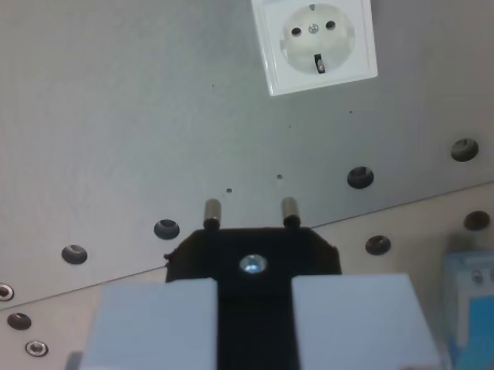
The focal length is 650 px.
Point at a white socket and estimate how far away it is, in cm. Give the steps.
Pixel: (312, 0)
Edge pixels: (256, 31), (370, 11)
Apparent size = sqrt((370 - 256)^2 + (31 - 11)^2) = 116 px
Real size: about 6.0 cm
Distance from the camera = focal length * real size / apparent size = 650 * 6.0 / 116 = 33.6 cm
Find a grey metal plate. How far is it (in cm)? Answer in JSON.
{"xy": [79, 92], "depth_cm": 41.1}
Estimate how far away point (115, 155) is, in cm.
43.3
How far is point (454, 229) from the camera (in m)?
0.468
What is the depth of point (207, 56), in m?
0.402
